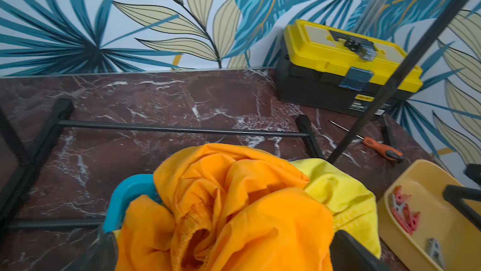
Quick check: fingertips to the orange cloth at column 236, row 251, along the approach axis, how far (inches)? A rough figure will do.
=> Around 3 in forward.
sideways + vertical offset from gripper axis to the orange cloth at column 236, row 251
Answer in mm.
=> It's 13 mm to the right and 128 mm down.
